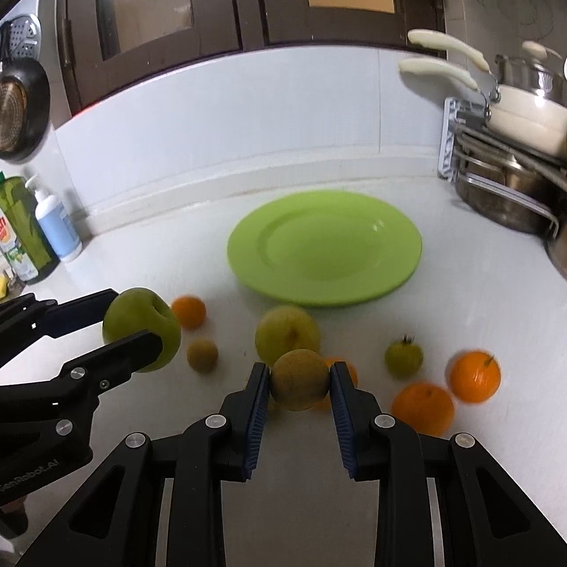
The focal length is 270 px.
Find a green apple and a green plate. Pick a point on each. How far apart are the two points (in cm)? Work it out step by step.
Green apple: pixel (286, 328), depth ≈ 17.9 cm
Green plate: pixel (328, 246), depth ≈ 30.6 cm
Difference across the image ≈ 8.8 cm
Depth difference = 30.6 − 17.9 = 12.7 cm
Distance = √(difference across the image² + depth difference²) = √(8.8² + 12.7²) = 15.5 cm
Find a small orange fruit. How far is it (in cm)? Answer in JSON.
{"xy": [424, 406], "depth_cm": 14.2}
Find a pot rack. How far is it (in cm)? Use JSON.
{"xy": [463, 116], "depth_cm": 33.8}
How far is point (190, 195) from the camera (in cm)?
42.8
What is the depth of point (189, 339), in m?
0.237
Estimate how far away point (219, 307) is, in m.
0.263
